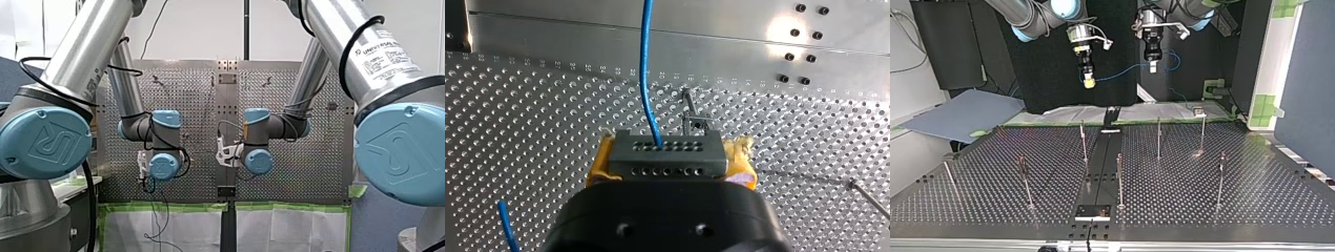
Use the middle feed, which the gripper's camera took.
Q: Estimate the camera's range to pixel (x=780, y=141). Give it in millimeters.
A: Roughly 469 mm.
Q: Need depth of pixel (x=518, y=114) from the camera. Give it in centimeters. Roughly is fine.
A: It's 45 cm away.
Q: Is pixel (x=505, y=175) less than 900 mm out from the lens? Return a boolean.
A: true
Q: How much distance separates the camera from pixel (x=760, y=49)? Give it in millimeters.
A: I'd estimate 419 mm.
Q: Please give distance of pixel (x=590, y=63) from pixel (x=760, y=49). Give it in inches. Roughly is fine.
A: That's roughly 9 in.
